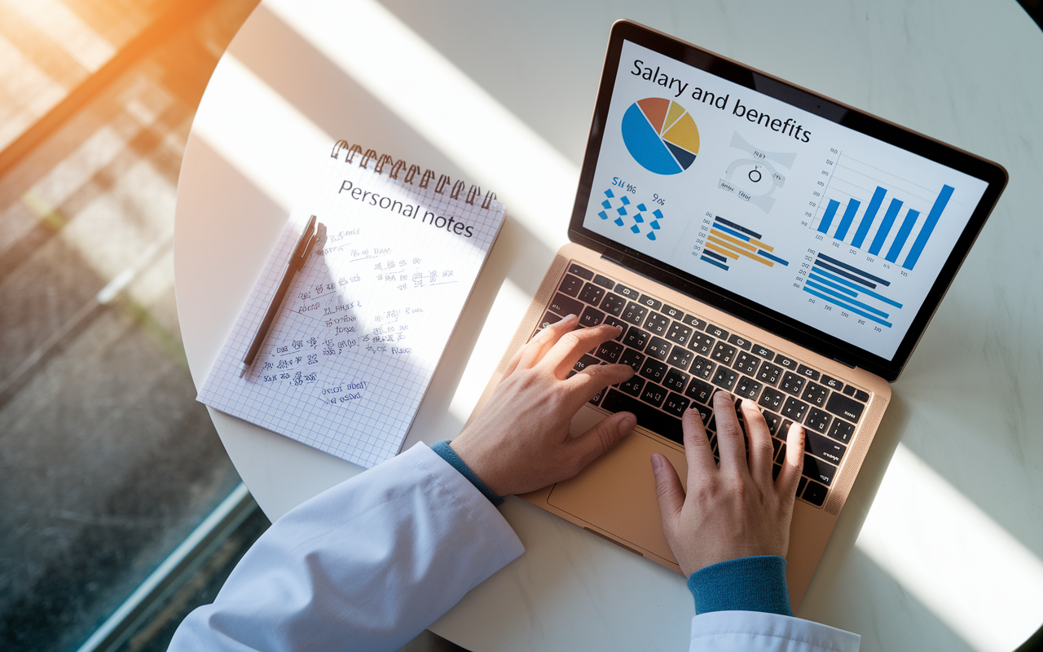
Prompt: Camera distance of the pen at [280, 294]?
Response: 74.5 centimetres

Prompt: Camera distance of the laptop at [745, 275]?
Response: 68.8 centimetres

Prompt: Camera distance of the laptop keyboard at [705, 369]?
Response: 71.0 centimetres

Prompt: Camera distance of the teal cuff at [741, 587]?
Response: 63.6 centimetres

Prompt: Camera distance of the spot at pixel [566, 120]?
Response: 80.9 centimetres

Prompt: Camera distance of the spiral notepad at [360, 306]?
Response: 74.7 centimetres

